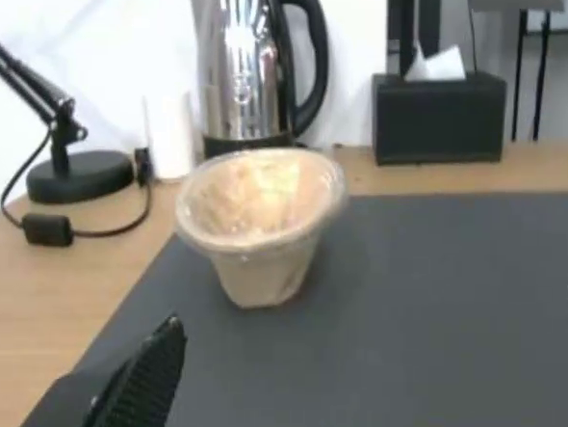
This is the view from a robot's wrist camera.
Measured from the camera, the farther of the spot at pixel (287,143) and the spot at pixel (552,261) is the spot at pixel (287,143).
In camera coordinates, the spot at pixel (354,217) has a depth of 0.55 meters.
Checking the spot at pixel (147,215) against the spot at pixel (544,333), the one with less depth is the spot at pixel (544,333).
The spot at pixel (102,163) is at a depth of 0.73 meters.
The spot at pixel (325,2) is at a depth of 0.80 meters.
